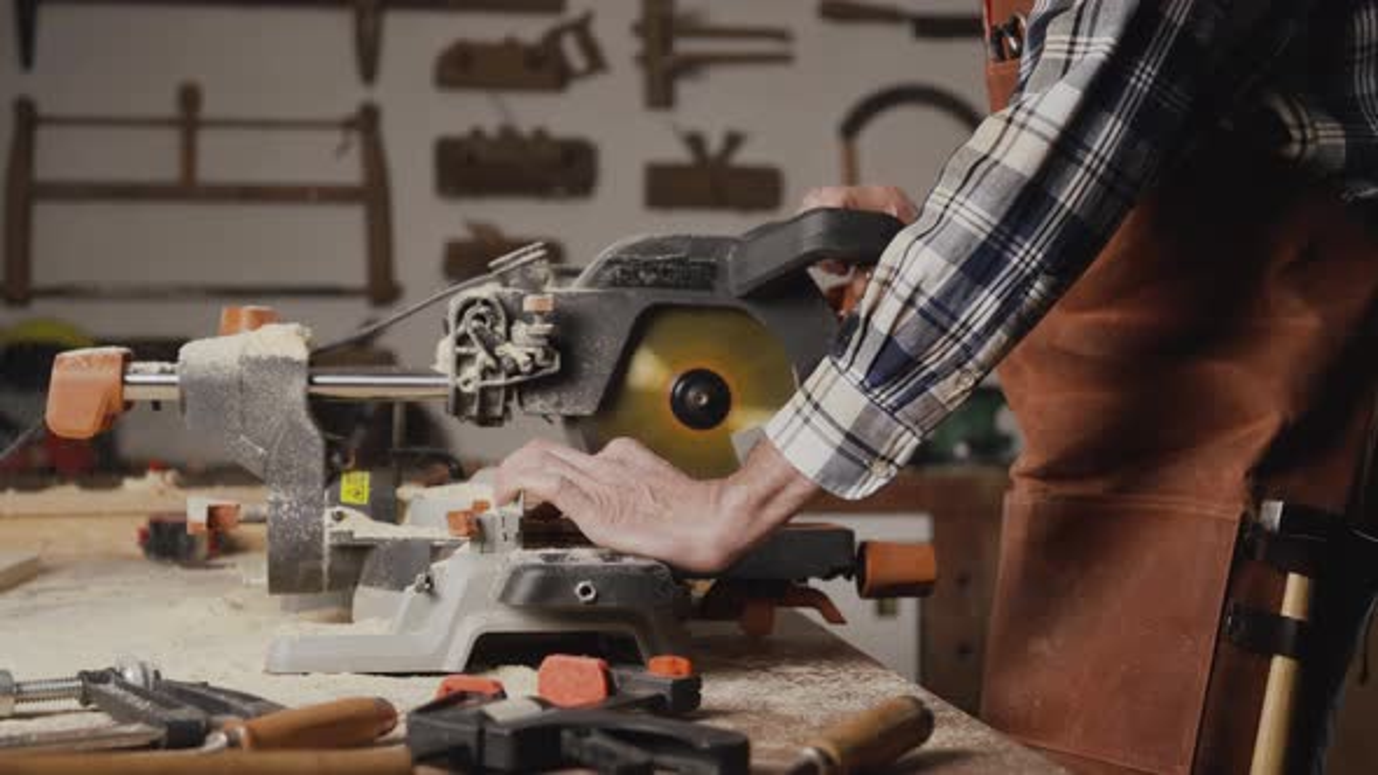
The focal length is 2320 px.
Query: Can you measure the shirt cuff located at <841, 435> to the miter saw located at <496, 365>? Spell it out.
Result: One foot.
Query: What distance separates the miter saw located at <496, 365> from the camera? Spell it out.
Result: Six feet.
